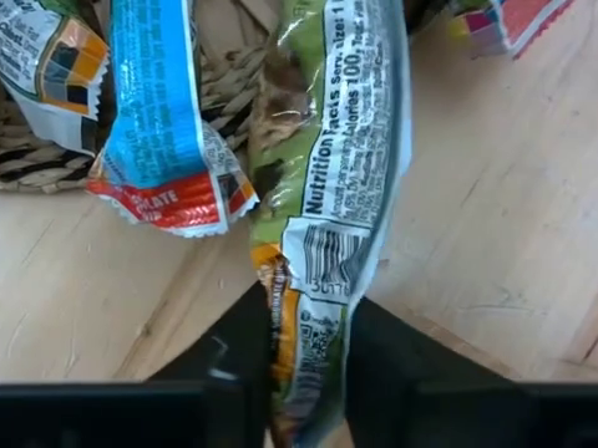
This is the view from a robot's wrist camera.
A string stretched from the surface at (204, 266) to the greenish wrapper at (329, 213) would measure 45 millimeters.
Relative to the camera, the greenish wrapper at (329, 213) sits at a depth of 85 millimeters.
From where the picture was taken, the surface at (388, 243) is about 114 millimeters away.
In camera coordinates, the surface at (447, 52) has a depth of 121 millimeters.
